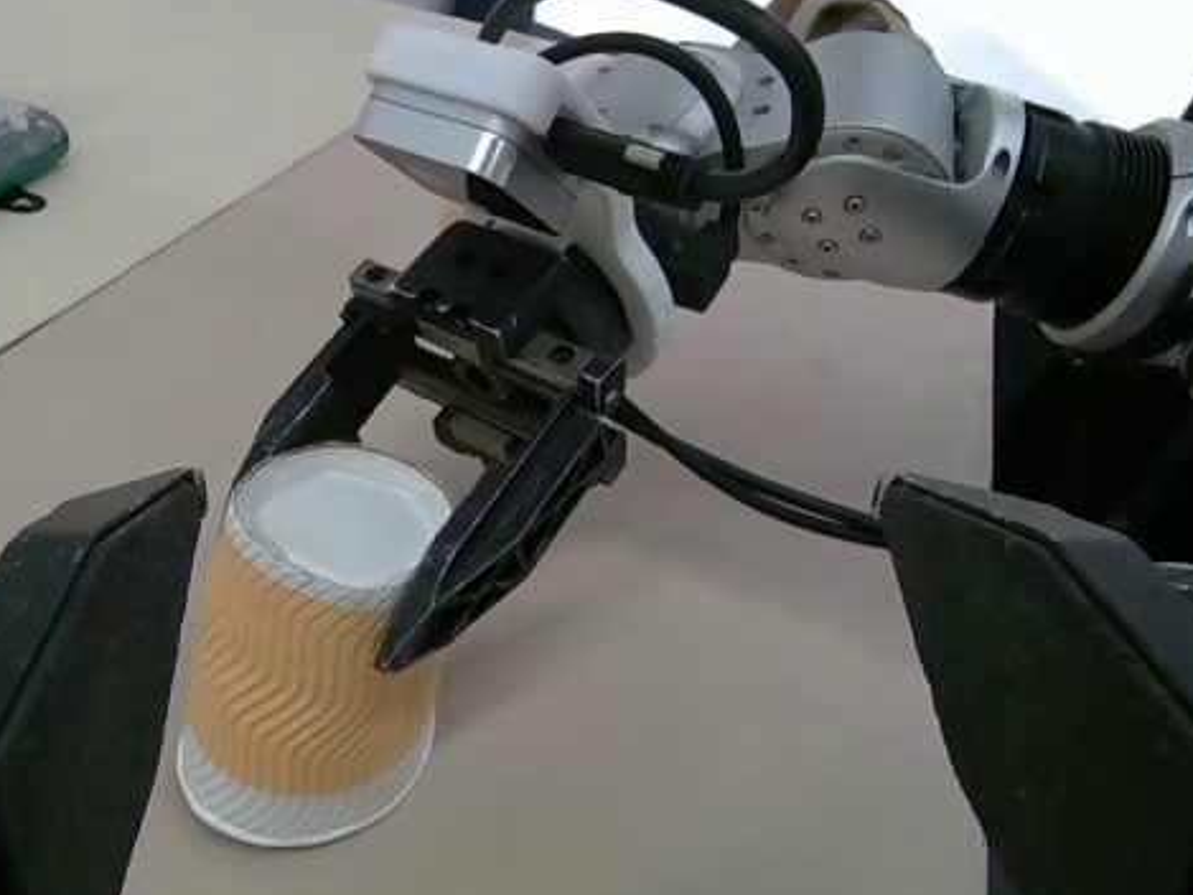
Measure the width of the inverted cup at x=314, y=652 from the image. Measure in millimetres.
58 millimetres.

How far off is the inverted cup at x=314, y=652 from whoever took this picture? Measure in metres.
0.223 metres.

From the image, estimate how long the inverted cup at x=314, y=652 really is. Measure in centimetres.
10.6 centimetres.

